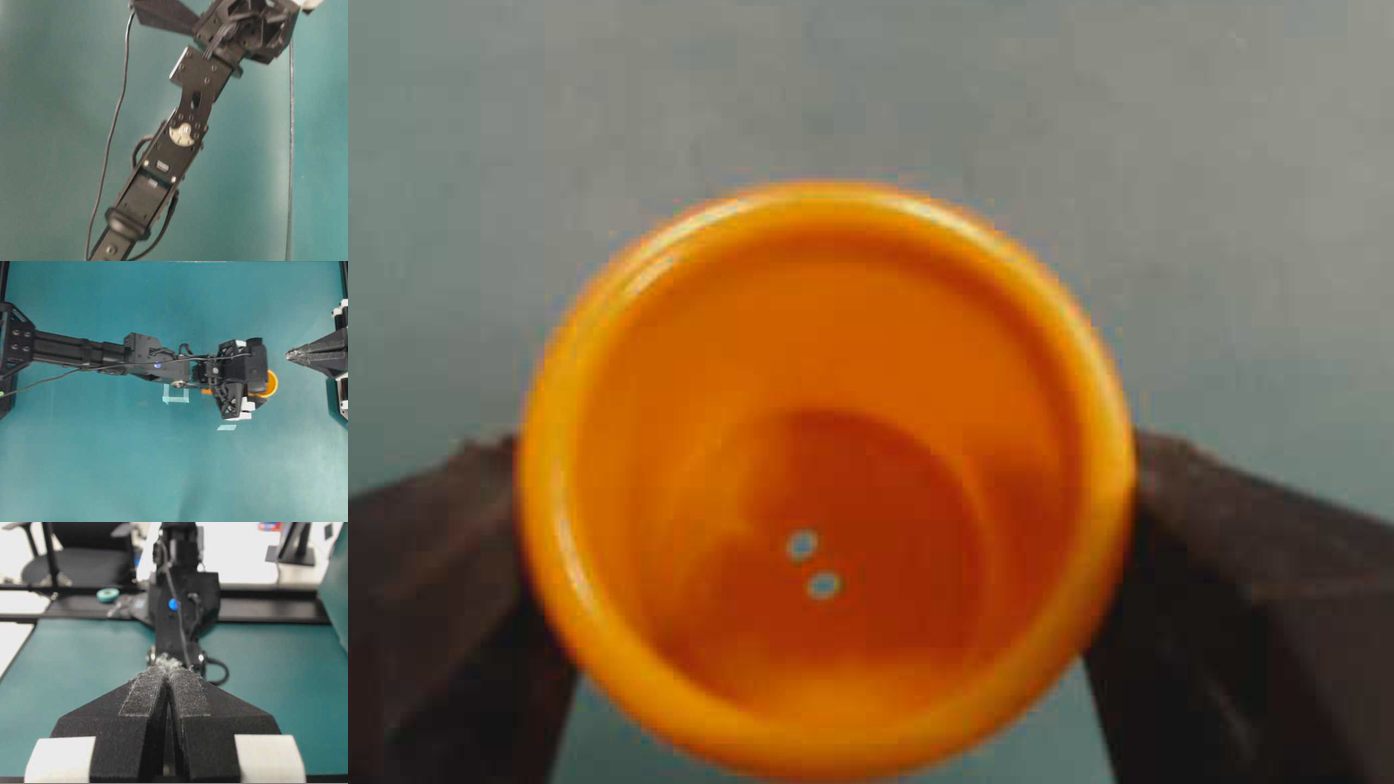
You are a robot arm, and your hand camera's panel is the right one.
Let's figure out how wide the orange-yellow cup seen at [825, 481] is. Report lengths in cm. approximately 5.4 centimeters
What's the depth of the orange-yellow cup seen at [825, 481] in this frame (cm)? approximately 15.6 centimeters
